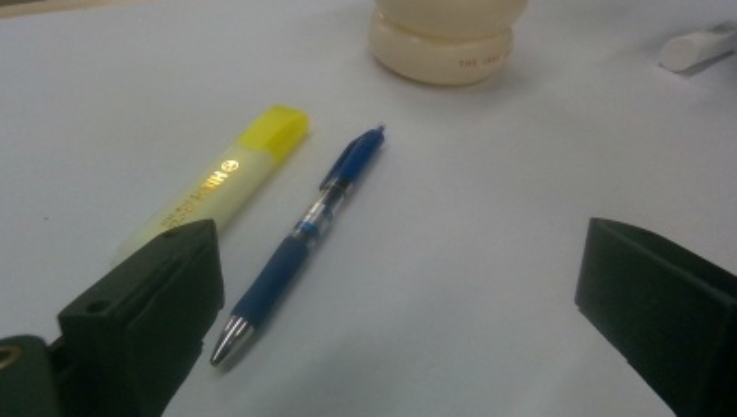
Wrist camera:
Query: Say which is nearer to the lens: the yellow highlighter at x=231, y=178 or the spot at pixel x=353, y=373.
Result: Looking at the yellow highlighter at x=231, y=178 and the spot at pixel x=353, y=373, the camera sits closer to the spot at pixel x=353, y=373.
Query: Say which is nearer to the lens: the blue pen at x=311, y=229 or the spot at pixel x=119, y=126.
Result: Looking at the blue pen at x=311, y=229 and the spot at pixel x=119, y=126, the camera sits closer to the blue pen at x=311, y=229.
Query: Say which is nearer to the lens: the spot at pixel x=178, y=198 or the spot at pixel x=688, y=323.
Result: Looking at the spot at pixel x=178, y=198 and the spot at pixel x=688, y=323, the camera sits closer to the spot at pixel x=688, y=323.
Query: Say which is nearer to the lens: the spot at pixel x=169, y=61 or the spot at pixel x=640, y=8.
Result: Looking at the spot at pixel x=169, y=61 and the spot at pixel x=640, y=8, the camera sits closer to the spot at pixel x=169, y=61.
Query: Is the spot at pixel x=632, y=290 nearer than 2 inches to the camera or not? (yes/no)
Result: no
